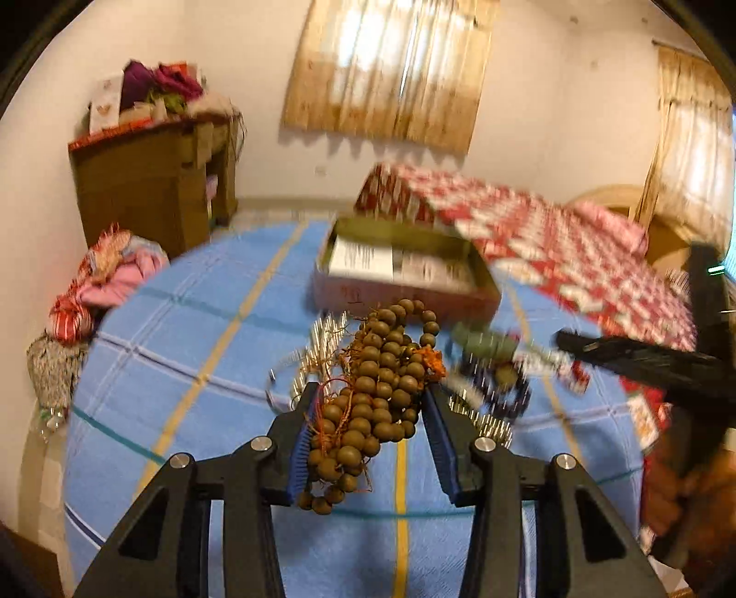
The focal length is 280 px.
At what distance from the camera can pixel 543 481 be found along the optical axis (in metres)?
0.060

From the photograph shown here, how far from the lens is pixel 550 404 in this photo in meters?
0.226

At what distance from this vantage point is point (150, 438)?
13.4 centimetres

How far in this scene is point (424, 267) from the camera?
37.8 cm

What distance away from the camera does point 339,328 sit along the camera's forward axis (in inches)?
10.20

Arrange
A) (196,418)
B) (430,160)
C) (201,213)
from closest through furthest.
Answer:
(196,418) → (201,213) → (430,160)

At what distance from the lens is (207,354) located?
207mm

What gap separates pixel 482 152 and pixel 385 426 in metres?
2.643

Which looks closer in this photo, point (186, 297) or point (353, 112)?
point (186, 297)

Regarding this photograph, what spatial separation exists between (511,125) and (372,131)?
51.08 inches

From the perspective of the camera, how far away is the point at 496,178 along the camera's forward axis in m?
2.231

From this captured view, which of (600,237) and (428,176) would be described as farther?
(600,237)

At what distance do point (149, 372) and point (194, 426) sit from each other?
6.7cm

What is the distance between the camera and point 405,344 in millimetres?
131

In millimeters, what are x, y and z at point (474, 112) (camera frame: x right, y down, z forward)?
(850, -1679, 1753)

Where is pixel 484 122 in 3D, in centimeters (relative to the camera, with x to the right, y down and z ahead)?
(96.5, -166.0, 185.4)

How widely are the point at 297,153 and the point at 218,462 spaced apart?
221.7cm

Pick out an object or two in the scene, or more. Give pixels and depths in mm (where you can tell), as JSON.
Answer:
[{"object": "blue checked tabletop", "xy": [184, 332], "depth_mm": 216}, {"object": "open tin box", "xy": [404, 262], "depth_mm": 379}, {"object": "brown bead strand", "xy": [374, 391]}]
